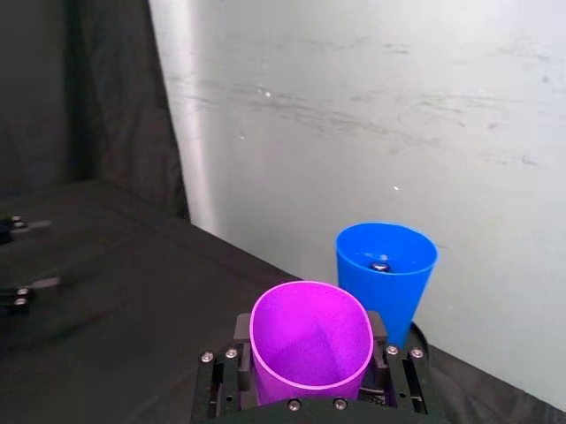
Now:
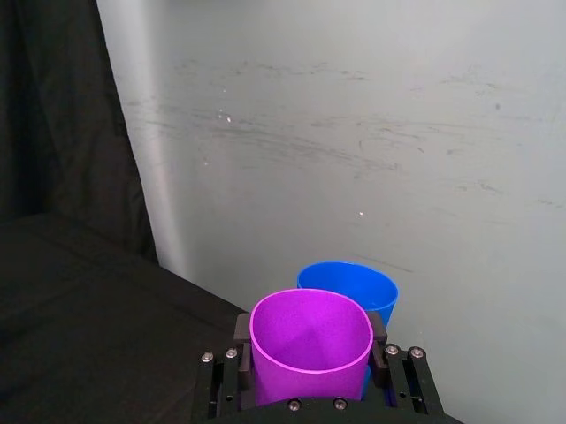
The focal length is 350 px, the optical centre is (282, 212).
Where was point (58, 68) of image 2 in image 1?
[109, 41]
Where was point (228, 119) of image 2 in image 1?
[267, 94]
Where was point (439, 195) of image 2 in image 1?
[477, 170]
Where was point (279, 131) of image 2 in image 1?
[318, 105]
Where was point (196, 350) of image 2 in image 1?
[240, 300]
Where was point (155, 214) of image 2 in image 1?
[191, 187]
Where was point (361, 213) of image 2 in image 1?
[396, 187]
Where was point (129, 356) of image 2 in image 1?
[179, 302]
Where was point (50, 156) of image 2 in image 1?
[99, 126]
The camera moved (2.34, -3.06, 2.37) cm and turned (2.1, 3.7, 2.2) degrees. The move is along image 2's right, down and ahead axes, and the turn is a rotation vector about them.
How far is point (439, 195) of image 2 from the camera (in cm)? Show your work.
Match in image 1: (477, 170)
Lens distortion: small
Corrected for the turn = (477, 170) rotated by (-2.1, -3.7, -2.2) degrees = (446, 177)
Shift in y = 177 − 195 = -18 px
Pixels from centre = 177 − 212 = -35 px
Depth = (focal length × move down − pixels from centre × move ahead) / shift = (350 × (-3.06) − (-35) × 2.37) / (-18) = (-1071 − (-82.95)) / (-18) = -988.05 / (-18) = 54.9 cm
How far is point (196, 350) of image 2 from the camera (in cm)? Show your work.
Match in image 1: (240, 300)
Lens distortion: small
Corrected for the turn = (240, 300) rotated by (-2.1, -3.7, -2.2) degrees = (220, 317)
Shift in y = 317 − 350 = -33 px
Pixels from centre = 317 − 212 = 105 px
Depth = (focal length × move down − pixels from centre × move ahead) / shift = (350 × (-3.06) − 105 × 2.37) / (-33) = (-1071 − 248.85) / (-33) = -1319.85 / (-33) = 40.0 cm
